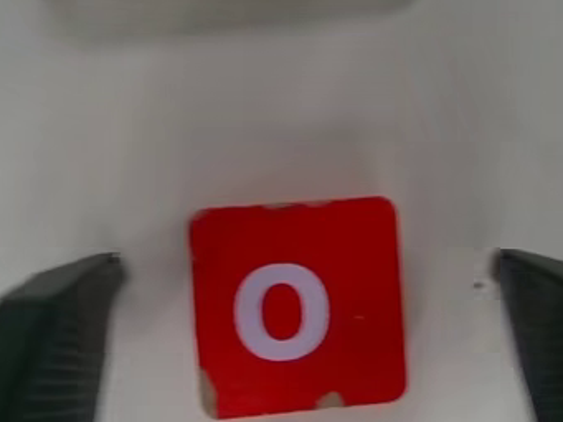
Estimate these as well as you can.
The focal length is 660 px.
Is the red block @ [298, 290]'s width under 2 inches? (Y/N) Y
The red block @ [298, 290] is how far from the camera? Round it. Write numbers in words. four inches
